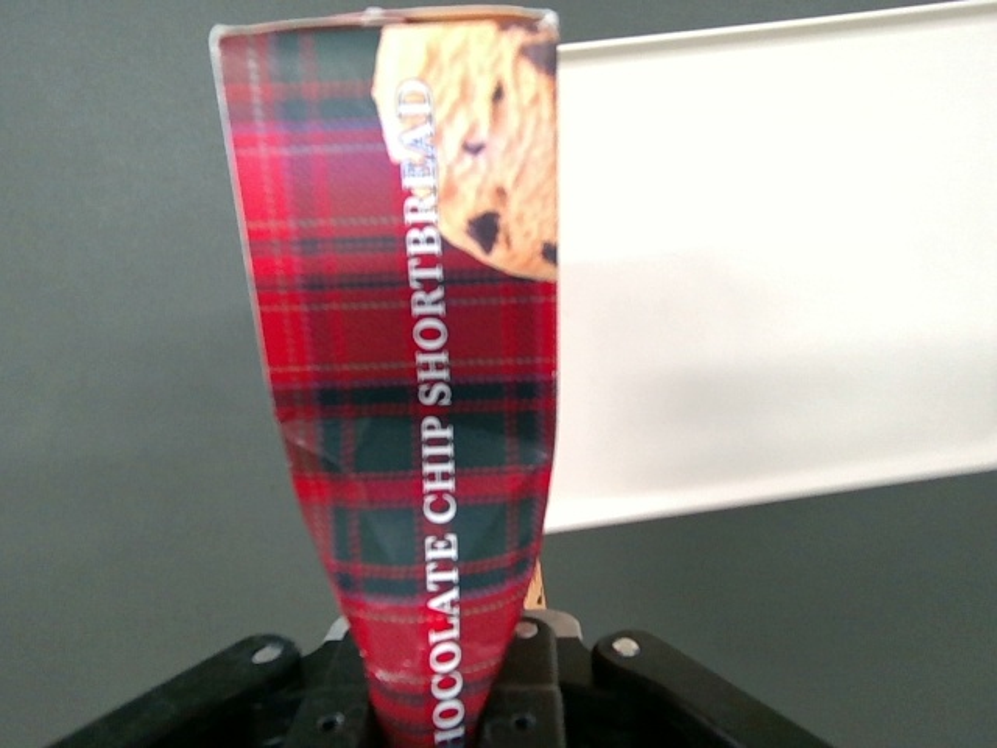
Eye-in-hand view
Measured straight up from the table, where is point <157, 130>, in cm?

0.0 centimetres.

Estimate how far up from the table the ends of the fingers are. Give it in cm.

21.2 centimetres.

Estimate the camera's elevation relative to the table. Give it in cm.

36.4 centimetres.

